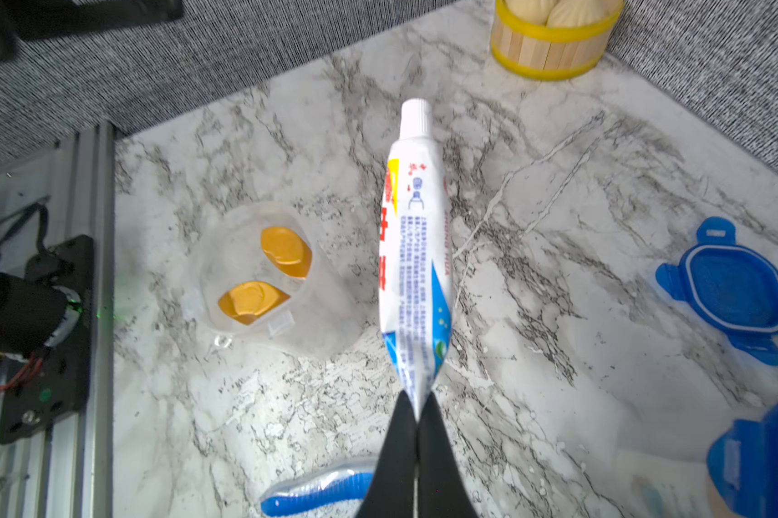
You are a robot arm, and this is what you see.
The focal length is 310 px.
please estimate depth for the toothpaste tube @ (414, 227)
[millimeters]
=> The camera sees the toothpaste tube @ (414, 227) at a depth of 102 millimeters.
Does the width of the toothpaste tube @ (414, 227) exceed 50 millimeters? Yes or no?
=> no
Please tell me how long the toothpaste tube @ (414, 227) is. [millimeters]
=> The real-world length of the toothpaste tube @ (414, 227) comes to approximately 105 millimeters.
